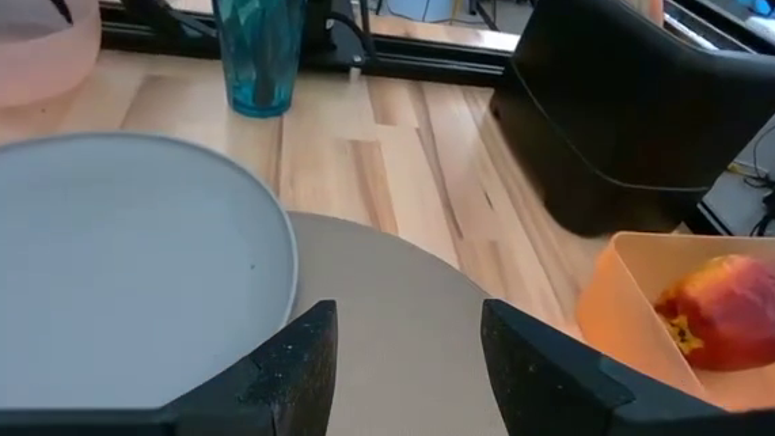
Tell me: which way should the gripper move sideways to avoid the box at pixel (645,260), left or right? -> Left
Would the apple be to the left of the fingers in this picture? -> No
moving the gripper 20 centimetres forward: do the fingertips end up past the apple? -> Yes
